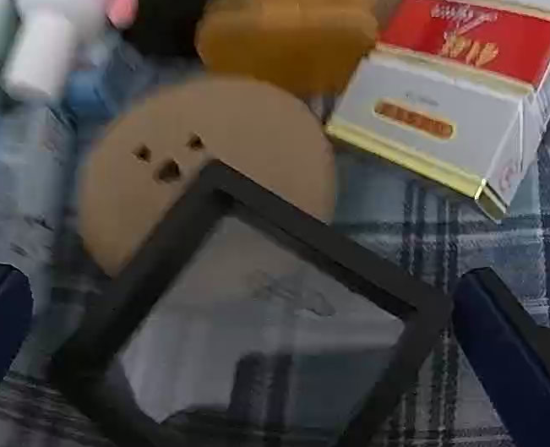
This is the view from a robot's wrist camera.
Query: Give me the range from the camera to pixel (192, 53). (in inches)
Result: 7.4in, roughly.
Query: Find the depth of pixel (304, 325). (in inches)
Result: 5.4in from the camera.
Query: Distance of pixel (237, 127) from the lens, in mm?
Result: About 157mm from the camera.
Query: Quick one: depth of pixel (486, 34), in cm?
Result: 12.6cm, roughly.
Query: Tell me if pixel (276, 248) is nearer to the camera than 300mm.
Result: yes
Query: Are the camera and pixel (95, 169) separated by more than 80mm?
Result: yes
